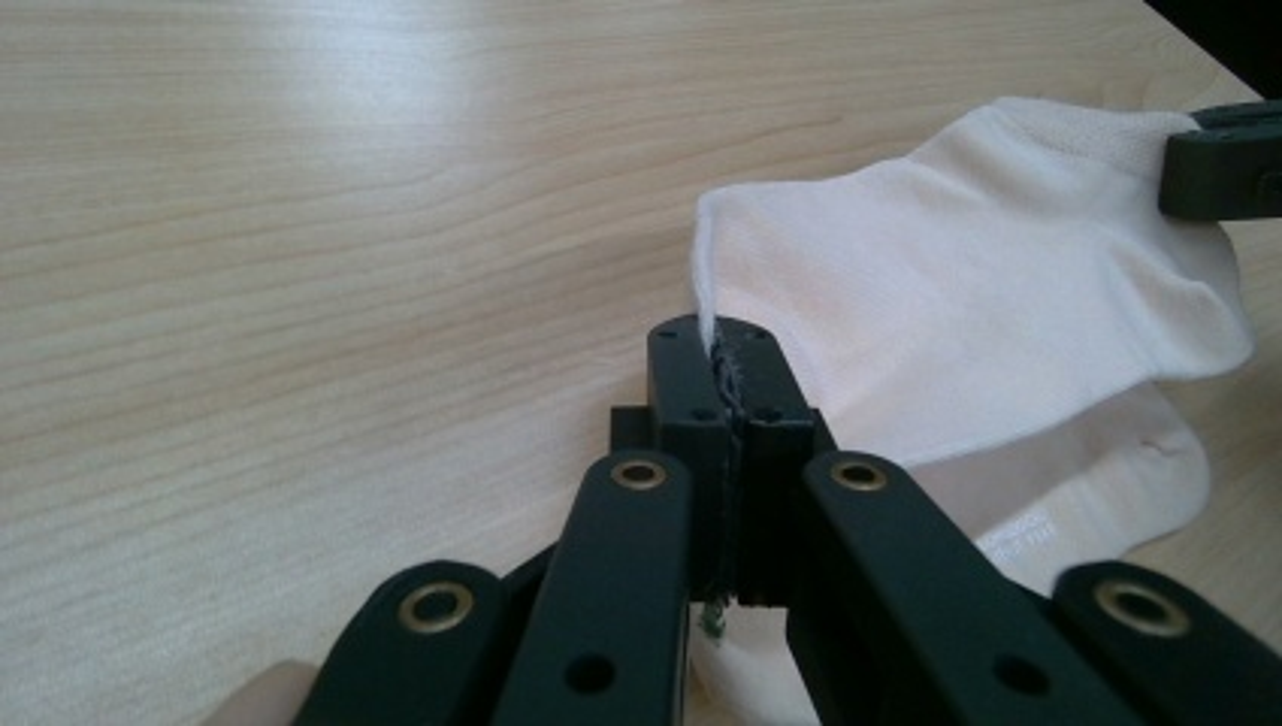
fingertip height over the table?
around 4.4 centimeters
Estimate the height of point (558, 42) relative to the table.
around 0.0 centimeters
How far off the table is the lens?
around 13.7 centimeters
